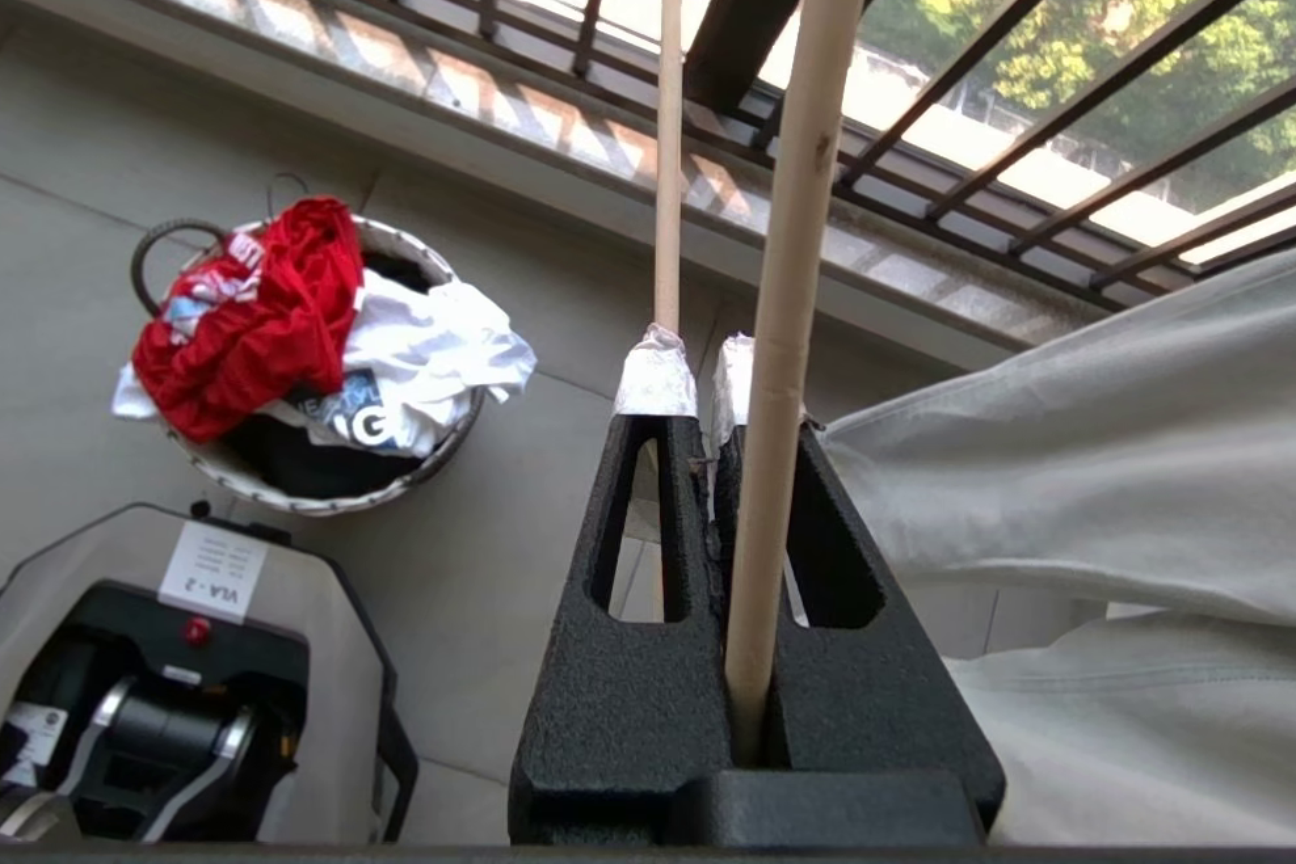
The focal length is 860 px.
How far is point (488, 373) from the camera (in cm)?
96.9
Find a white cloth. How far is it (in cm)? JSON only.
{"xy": [1106, 472], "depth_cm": 55.6}
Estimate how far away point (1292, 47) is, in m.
0.75
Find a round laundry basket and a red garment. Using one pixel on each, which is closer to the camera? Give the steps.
Round laundry basket: at (390, 243), depth ≈ 102.0 cm
Red garment: at (266, 344), depth ≈ 86.8 cm
Depths: 86.8 < 102.0
Closer to the camera: red garment
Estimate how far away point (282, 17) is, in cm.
108.4
